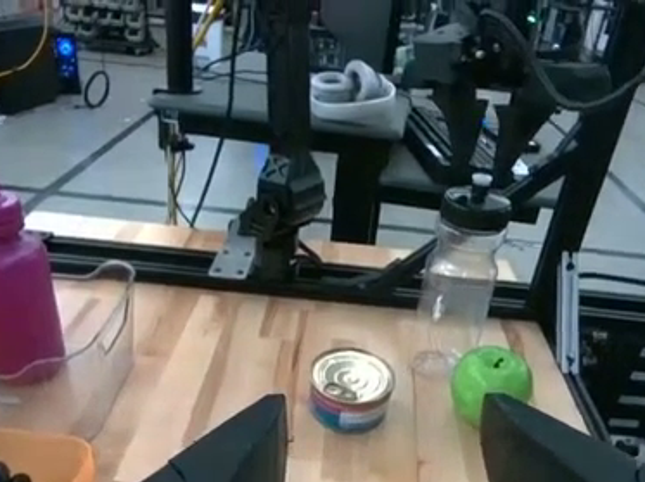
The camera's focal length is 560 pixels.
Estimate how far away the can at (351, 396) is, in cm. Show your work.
Real size ~ 8.7 cm
Opposite edges: (351, 349), (351, 432)
Size in pixels = 432 - 349 = 83 px
Distance = focal length * real size / size in pixels = 560 * 8.7 / 83 = 58.7 cm
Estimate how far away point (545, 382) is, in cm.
64.6
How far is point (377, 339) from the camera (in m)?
0.687
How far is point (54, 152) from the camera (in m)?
3.720
